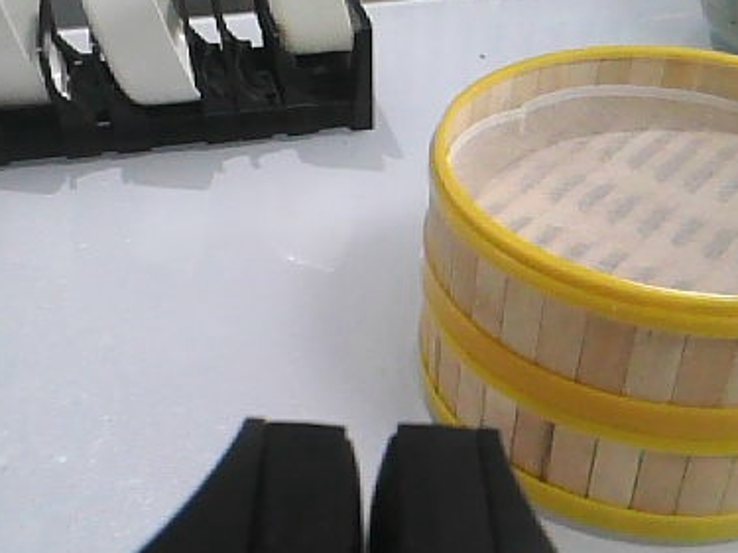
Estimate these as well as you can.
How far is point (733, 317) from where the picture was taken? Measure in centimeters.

34.2 cm or so.

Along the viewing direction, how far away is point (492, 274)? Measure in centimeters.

Depth: 38.4 cm.

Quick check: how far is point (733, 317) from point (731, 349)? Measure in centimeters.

I'd say 1.5 cm.

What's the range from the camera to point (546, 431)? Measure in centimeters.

That's 40.4 cm.

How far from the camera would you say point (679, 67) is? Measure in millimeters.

Depth: 510 mm.

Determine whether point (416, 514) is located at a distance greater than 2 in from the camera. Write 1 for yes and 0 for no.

1

